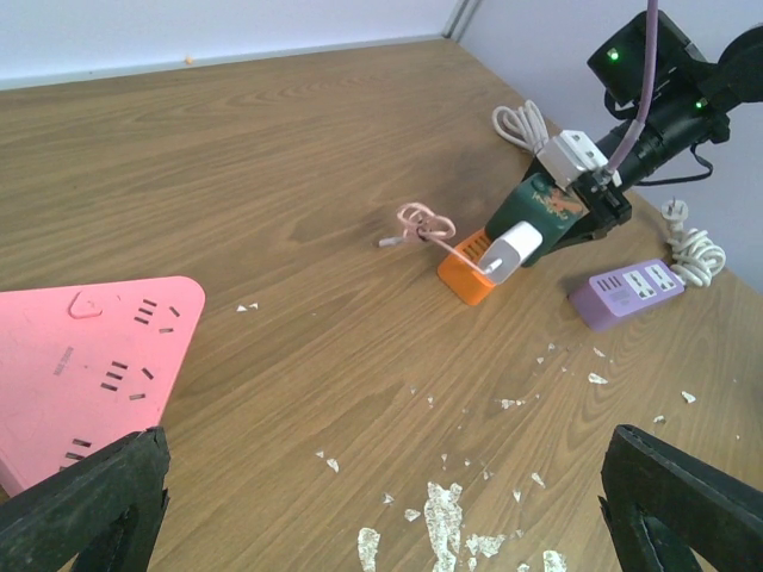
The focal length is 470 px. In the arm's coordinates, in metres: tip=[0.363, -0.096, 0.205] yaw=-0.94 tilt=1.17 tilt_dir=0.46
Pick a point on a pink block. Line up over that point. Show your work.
Pink block: at (91, 354)
Spot straight below the gripper: below the picture
Gap right in the picture ≈ -0.099 m
Gap up in the picture ≈ 0.092 m
Picture right, in the arm's axes = (cos(yaw), sin(yaw)) = (cos(-0.94), sin(-0.94)) = (0.590, -0.808)
Picture up, in the arm's axes = (-sin(yaw), cos(yaw)) = (0.808, 0.590)
Move = gap right · picture right + gap up · picture up = -0.099 · (0.590, -0.808) + 0.092 · (0.808, 0.590) = (0.016, 0.134) m
Target = tip + move = (0.363, -0.096) + (0.016, 0.134) = (0.379, 0.038) m
Distance to move = √(0.016² + 0.134²) = 0.135 m
Lined up before the move (within 0.02 m)? 0.135 ≥ 0.02, so no
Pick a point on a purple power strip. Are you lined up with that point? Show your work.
Purple power strip: at (613, 297)
Spot straight below the gripper: below the picture
Gap right in the picture ≈ 0.314 m
Gap up in the picture ≈ 0.259 m
Picture right, in the arm's axes = (cos(yaw), sin(yaw)) = (cos(-0.94), sin(-0.94)) = (0.590, -0.808)
Picture up, in the arm's axes = (-sin(yaw), cos(yaw)) = (0.808, 0.590)
Move = gap right · picture right + gap up · picture up = 0.314 · (0.590, -0.808) + 0.259 · (0.808, 0.590) = (0.395, -0.101) m
Target = tip + move = (0.363, -0.096) + (0.395, -0.101) = (0.758, -0.197) m
Distance to move = √(0.395² + (-0.101)²) = 0.408 m
Lined up (within 0.02 m)? 0.408 ≥ 0.02, so no
